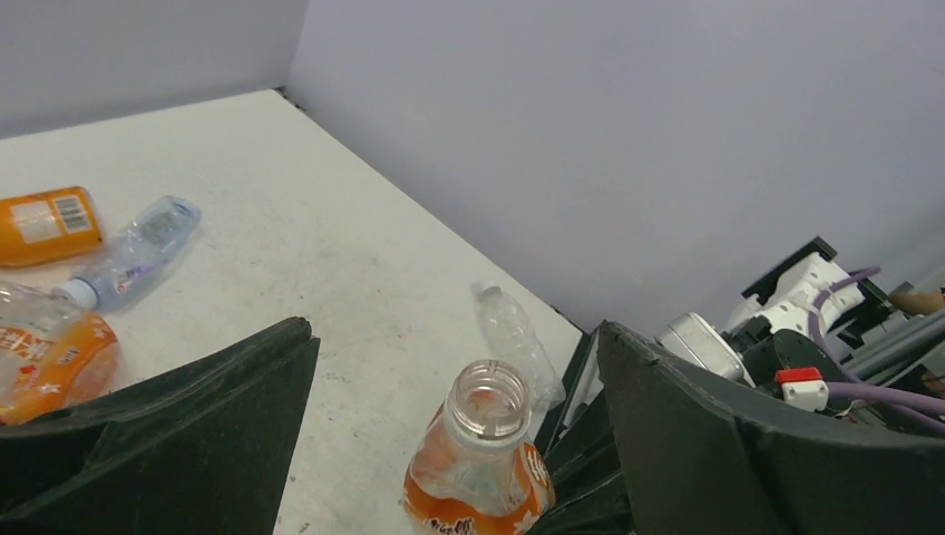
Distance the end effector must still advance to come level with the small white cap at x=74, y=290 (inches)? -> Roughly 6.7 in.
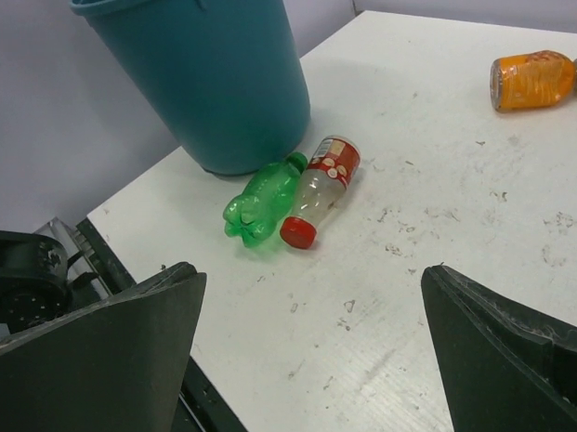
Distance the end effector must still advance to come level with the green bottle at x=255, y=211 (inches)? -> Roughly 8.7 in.
